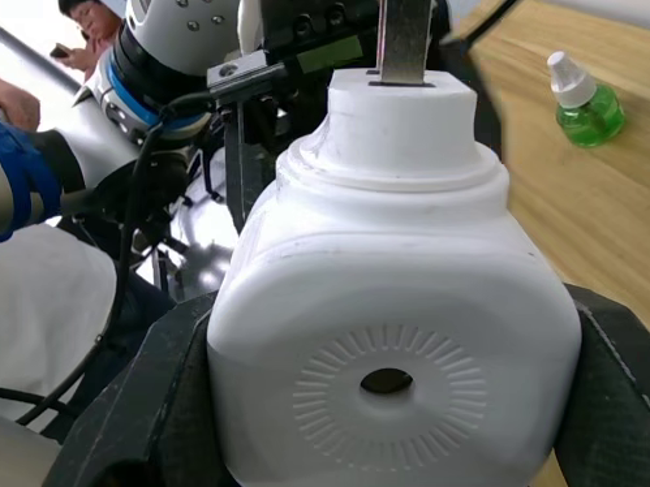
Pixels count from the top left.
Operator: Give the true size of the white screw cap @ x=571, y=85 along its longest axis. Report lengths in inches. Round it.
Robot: 2
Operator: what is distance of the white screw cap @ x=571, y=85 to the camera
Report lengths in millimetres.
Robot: 403
